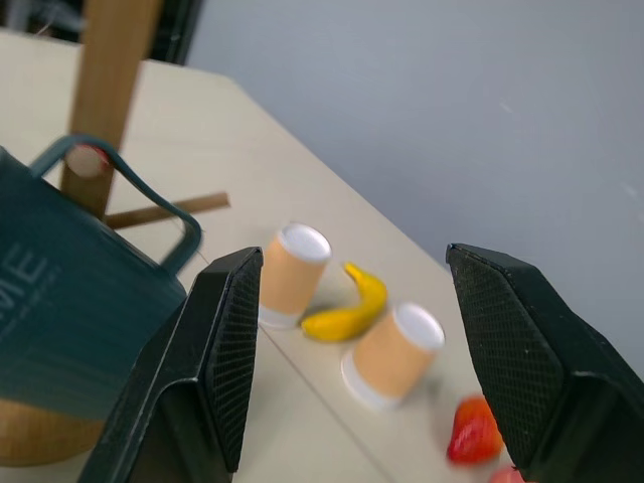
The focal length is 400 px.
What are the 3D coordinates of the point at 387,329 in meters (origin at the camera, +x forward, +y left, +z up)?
(0.337, -0.060, -0.075)

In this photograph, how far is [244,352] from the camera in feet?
0.255

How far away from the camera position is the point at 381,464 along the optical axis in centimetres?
31.0

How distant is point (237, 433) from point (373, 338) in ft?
0.939

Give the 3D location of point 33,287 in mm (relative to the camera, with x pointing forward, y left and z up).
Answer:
(126, 91, -15)

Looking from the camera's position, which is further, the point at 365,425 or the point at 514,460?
the point at 365,425

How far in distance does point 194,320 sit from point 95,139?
121mm

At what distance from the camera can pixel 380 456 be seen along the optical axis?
1.037 feet

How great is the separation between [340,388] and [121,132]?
0.274 metres

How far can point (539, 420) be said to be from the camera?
63mm

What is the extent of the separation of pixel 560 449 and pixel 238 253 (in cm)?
7.1

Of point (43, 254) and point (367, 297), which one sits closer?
point (43, 254)

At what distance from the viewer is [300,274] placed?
34.7 cm

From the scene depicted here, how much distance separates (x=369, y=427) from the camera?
0.333 meters

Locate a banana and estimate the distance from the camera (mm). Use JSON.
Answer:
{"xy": [346, 311], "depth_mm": 400}

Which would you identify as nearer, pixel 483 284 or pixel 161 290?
pixel 483 284

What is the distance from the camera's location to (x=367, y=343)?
350 mm

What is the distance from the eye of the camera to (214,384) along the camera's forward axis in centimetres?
6.2
